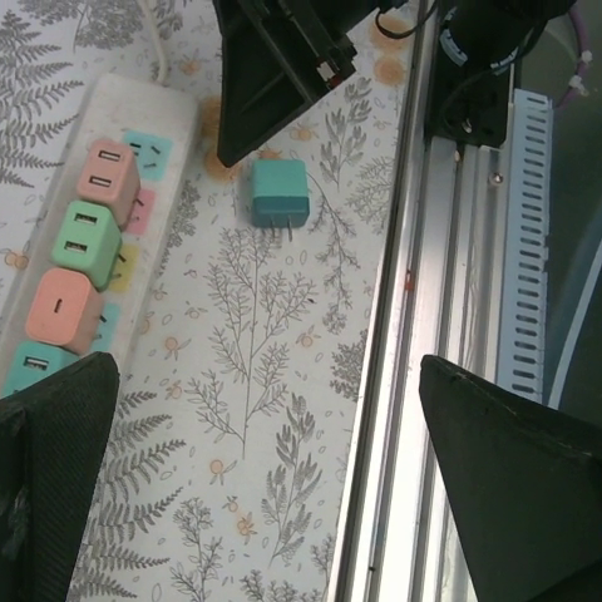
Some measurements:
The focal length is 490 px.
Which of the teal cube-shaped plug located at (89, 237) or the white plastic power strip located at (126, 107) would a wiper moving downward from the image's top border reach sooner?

the white plastic power strip

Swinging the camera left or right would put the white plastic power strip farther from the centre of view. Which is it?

right

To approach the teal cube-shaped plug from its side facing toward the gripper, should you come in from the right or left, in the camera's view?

right

